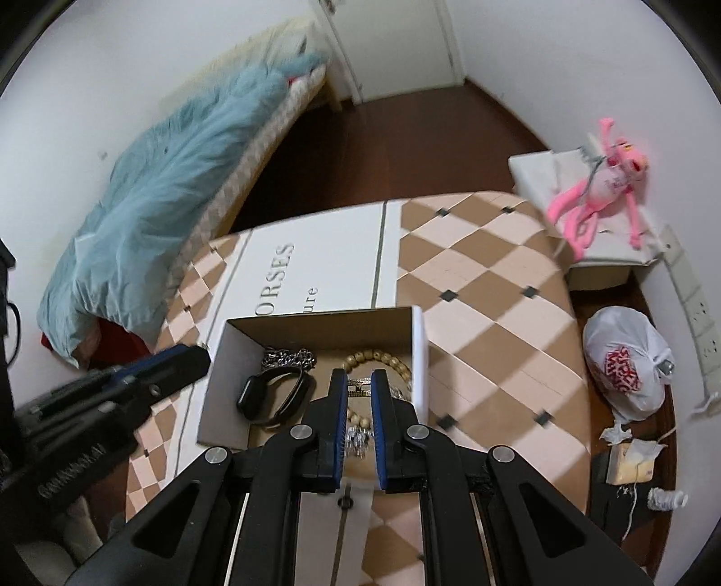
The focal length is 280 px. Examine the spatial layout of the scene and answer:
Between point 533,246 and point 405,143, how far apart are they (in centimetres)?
129.6

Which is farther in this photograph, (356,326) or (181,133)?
(181,133)

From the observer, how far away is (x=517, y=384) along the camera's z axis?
19.9 centimetres

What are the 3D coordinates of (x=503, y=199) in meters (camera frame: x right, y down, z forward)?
(0.186, -0.138, 0.302)

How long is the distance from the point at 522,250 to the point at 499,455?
0.26 meters

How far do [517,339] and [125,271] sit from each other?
0.58 meters

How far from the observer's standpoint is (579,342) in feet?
0.64

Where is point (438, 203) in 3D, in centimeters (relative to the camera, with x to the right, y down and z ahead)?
(10.3, -13.3, 32.9)

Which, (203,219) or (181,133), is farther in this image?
(181,133)

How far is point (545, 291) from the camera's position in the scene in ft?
0.75

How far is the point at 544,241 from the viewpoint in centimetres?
25.4

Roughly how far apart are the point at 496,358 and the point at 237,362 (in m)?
0.24

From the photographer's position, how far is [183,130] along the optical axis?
127.5cm

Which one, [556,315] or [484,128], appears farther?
[484,128]

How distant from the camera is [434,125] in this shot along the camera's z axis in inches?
51.80

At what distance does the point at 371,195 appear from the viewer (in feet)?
3.64

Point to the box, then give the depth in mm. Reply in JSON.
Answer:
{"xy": [417, 356], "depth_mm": 168}

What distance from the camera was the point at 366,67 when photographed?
1.56 meters
